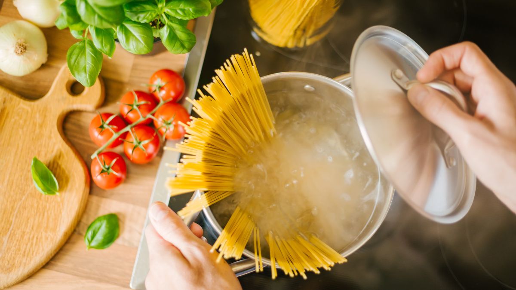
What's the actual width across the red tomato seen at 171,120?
4.4 centimetres
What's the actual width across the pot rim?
20.4 centimetres
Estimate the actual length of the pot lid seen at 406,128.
18.9 centimetres
